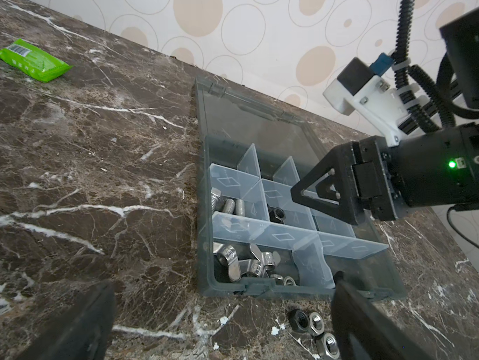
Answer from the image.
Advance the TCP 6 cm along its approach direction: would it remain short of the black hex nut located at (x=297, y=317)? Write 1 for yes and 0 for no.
1
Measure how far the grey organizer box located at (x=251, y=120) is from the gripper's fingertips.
roughly 44.3 cm
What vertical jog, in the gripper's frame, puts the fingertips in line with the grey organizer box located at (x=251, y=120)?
6.5 cm down
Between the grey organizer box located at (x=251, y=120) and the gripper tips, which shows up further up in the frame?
the grey organizer box located at (x=251, y=120)
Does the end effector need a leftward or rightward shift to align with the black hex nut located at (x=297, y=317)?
right
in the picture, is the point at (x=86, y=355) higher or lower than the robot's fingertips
lower
